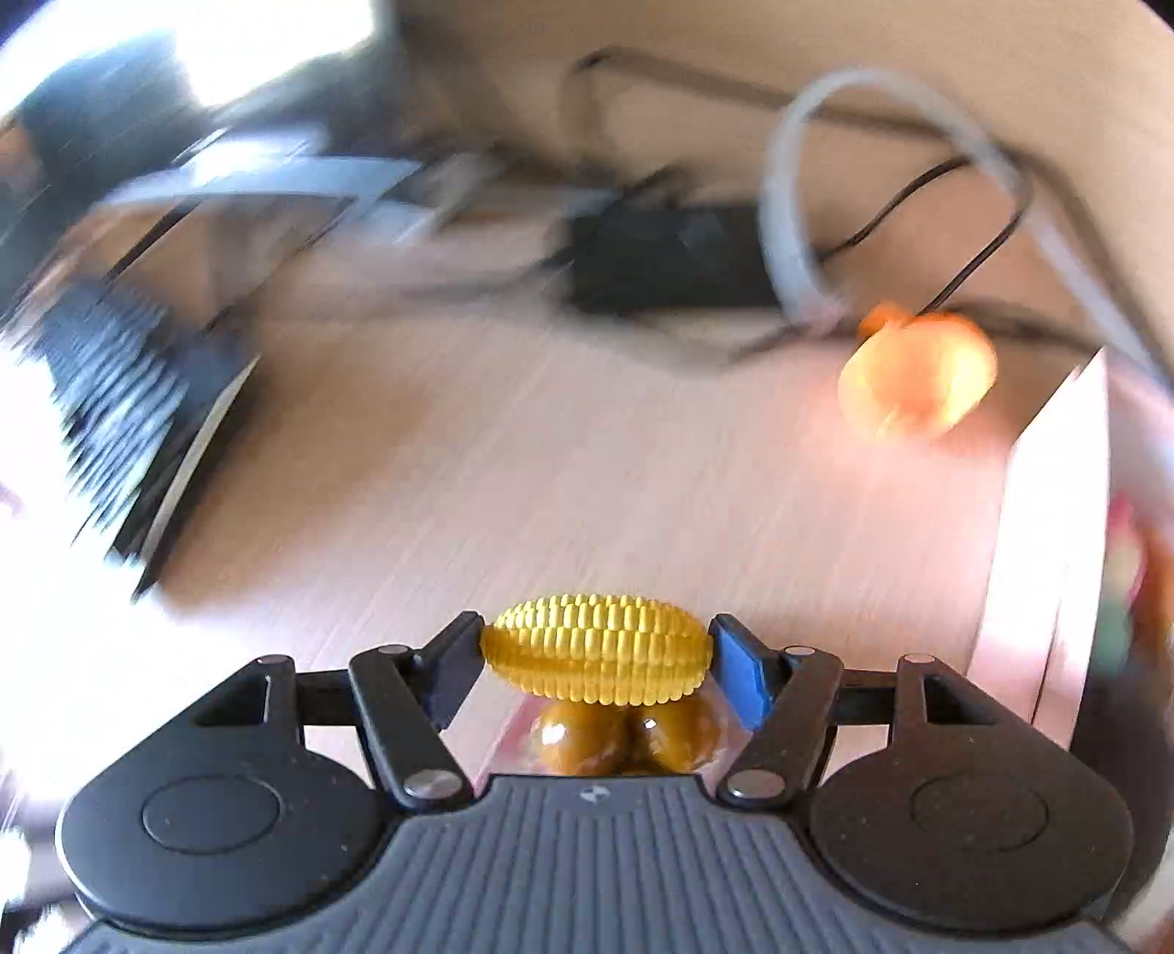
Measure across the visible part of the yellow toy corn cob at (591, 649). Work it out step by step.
Physical size: about 5.3 cm
Endpoints: (480, 644), (712, 655)
Apparent size = sqrt((712 - 480)^2 + (655 - 644)^2) = 232 px
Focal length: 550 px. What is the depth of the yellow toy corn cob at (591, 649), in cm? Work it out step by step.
Distance from the camera = focal length * physical size / apparent size = 550 * 5.3 / 232 = 12.6 cm
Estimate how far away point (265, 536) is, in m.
0.21
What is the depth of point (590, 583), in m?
0.19
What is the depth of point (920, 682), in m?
0.07
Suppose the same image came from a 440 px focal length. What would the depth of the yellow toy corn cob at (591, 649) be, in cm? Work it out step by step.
Distance from the camera = focal length * physical size / apparent size = 440 * 5.3 / 232 = 10.1 cm
